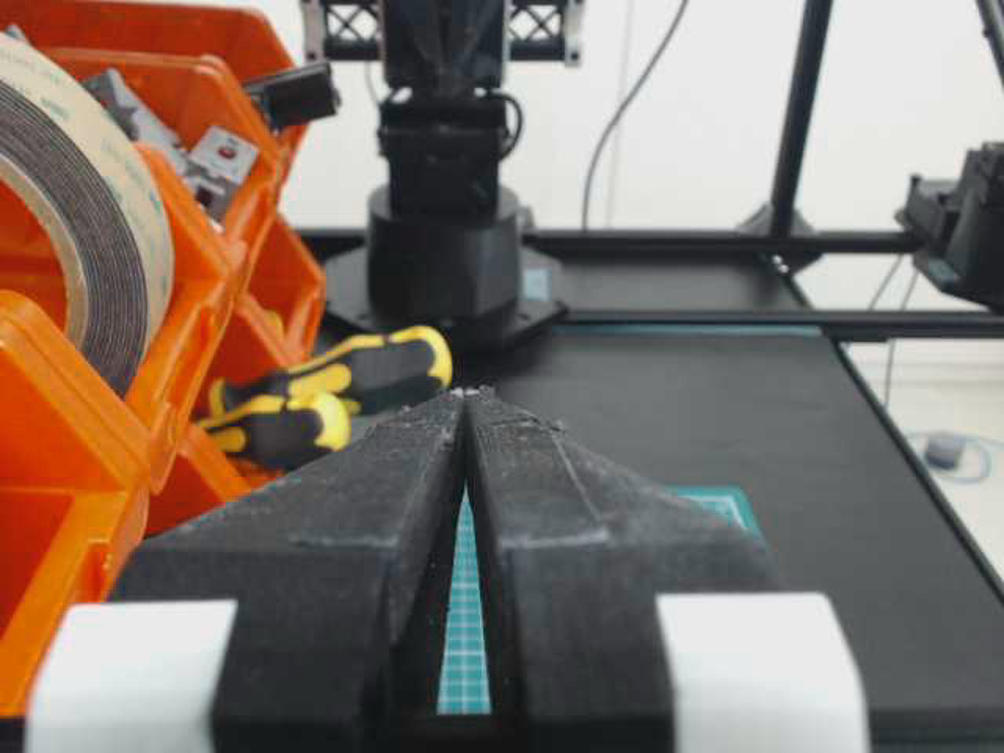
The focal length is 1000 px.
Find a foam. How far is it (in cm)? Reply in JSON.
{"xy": [87, 221], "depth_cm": 23.8}
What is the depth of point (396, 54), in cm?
62.6
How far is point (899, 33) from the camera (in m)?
1.81
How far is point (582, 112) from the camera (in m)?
2.00
